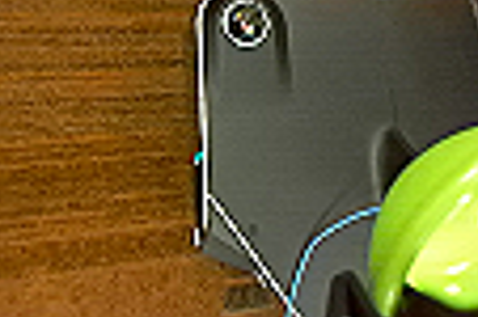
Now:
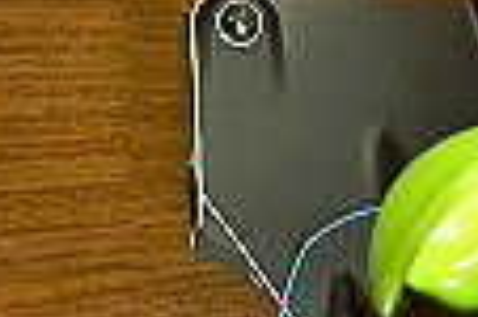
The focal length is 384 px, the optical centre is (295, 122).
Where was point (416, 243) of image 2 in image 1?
on the gripper
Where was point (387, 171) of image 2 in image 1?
on the gripper
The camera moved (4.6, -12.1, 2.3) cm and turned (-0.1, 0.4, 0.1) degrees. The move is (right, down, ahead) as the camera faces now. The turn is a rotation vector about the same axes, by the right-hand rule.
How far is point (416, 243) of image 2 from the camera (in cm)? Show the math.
Same point in image 1: it moves with the camera, so can't triangulate
Depth ≈ 11.7 cm
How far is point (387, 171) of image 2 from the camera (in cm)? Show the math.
Same point in image 1: it moves with the camera, so can't triangulate
Depth ≈ 44.1 cm
